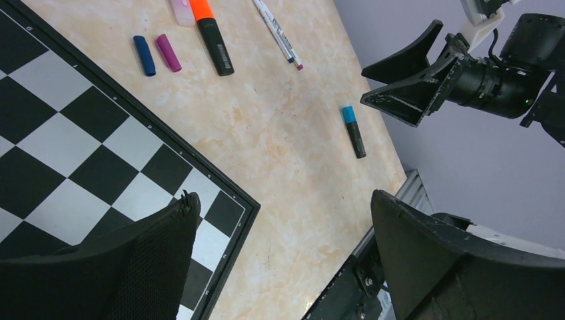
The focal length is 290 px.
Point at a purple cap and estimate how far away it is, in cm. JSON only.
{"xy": [163, 45], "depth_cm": 32.0}
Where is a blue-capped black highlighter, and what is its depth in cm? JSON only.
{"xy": [348, 113], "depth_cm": 57.0}
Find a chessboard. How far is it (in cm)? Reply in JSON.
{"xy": [98, 165], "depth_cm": 22.2}
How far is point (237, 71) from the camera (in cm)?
40.3
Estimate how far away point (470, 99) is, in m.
0.371
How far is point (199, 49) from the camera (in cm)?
36.5
